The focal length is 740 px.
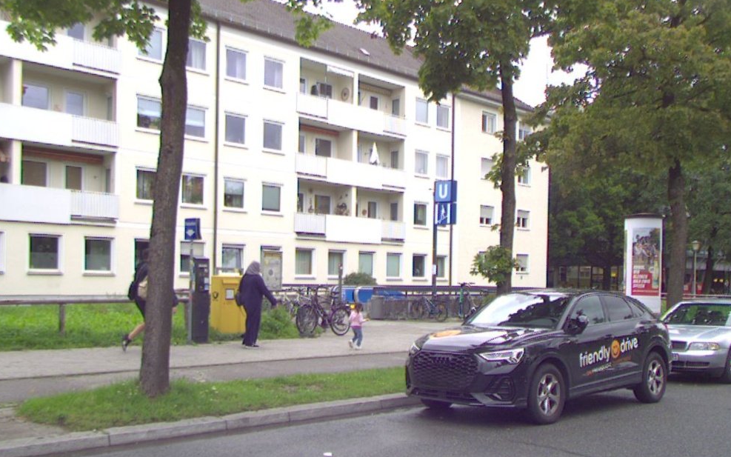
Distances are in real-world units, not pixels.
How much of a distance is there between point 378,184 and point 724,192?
1030 inches

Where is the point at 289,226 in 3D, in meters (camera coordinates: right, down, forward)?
(-3.76, -0.10, 36.28)

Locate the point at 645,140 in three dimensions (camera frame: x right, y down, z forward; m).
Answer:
(6.20, -1.85, 16.89)

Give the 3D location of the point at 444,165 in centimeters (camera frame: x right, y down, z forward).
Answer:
(481, -365, 4567)

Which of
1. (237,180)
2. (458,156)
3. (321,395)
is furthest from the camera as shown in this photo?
(458,156)

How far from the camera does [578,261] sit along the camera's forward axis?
61460mm

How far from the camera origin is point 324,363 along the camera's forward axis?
1241cm

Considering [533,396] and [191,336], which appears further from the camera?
[191,336]

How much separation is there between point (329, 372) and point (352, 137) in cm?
2925

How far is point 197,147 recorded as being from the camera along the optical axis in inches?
1287

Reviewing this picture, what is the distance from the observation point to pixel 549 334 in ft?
28.4

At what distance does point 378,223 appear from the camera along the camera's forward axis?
40.5 meters

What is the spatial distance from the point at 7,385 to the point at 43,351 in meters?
3.07

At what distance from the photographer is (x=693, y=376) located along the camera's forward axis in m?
13.3

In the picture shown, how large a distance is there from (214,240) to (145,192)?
12.4ft

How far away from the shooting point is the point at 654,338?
10239mm

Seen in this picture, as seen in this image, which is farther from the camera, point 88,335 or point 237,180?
point 237,180

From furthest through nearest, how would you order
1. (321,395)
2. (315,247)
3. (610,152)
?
(315,247) > (610,152) > (321,395)

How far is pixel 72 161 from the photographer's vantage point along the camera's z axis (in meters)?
30.0

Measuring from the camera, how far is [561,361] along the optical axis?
8845 mm

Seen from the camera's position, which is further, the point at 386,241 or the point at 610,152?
the point at 386,241

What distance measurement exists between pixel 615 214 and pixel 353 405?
5076 cm

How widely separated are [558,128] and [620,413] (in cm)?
1138
